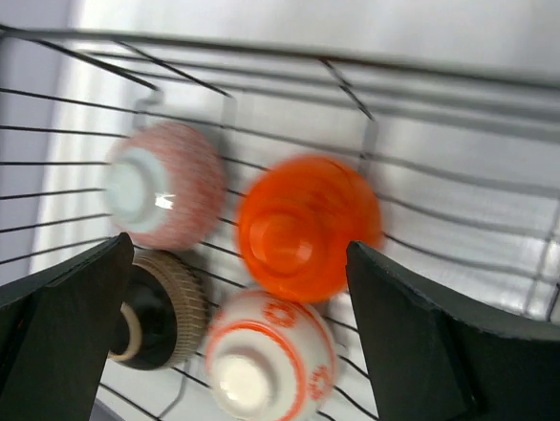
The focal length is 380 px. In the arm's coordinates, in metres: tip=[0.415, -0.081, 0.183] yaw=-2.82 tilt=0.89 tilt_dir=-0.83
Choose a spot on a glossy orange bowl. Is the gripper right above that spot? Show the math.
Glossy orange bowl: at (310, 206)
Spot straight below the gripper: (311, 222)
Error right in the image ≈ -0.002 m
Error up in the image ≈ 0.009 m
Image right, in the arm's axes = (cos(yaw), sin(yaw)) = (cos(-2.82), sin(-2.82)) = (-0.949, -0.316)
Image up, in the arm's axes = (-sin(yaw), cos(yaw)) = (0.316, -0.949)
Move = error right × image right + error up × image up = -0.002 × (-0.949, -0.316) + 0.009 × (0.316, -0.949) = (0.005, -0.008) m
Goal = tip + move = (0.415, -0.081) + (0.005, -0.008) = (0.420, -0.089) m
Length of the move = √(0.005² + (-0.008)²) = 0.009 m
Lined up (within 0.02 m)? 0.009 < 0.02, so yes
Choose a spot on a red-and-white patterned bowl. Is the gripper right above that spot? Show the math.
Red-and-white patterned bowl: at (163, 192)
Spot straight below the gripper: (311, 222)
Error right in the image ≈ -0.120 m
Error up in the image ≈ 0.014 m
Image right, in the arm's axes = (cos(yaw), sin(yaw)) = (cos(-2.82), sin(-2.82)) = (-0.949, -0.316)
Image up, in the arm's axes = (-sin(yaw), cos(yaw)) = (0.316, -0.949)
Move = error right × image right + error up × image up = -0.120 × (-0.949, -0.316) + 0.014 × (0.316, -0.949) = (0.118, 0.025) m
Goal = tip + move = (0.415, -0.081) + (0.118, 0.025) = (0.533, -0.056) m
Length of the move = √(0.118² + 0.025²) = 0.121 m
Lined up (within 0.02 m)? 0.121 ≥ 0.02, so no
